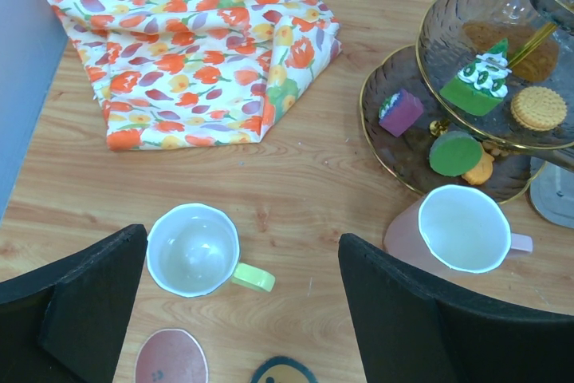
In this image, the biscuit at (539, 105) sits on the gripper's right.
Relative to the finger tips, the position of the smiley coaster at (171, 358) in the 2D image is lower.
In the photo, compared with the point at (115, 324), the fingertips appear higher.
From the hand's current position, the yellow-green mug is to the left.
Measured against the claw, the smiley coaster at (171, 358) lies left.
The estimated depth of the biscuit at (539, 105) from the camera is 34 cm.
